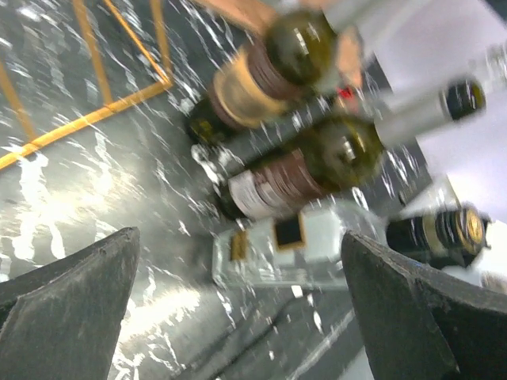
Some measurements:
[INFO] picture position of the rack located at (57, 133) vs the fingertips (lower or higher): Higher
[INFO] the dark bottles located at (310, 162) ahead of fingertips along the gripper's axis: 13 centimetres
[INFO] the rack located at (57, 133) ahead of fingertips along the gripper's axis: 19 centimetres
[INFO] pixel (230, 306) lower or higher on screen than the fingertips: Lower
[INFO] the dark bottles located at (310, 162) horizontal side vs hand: Right
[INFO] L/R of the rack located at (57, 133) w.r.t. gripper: Left
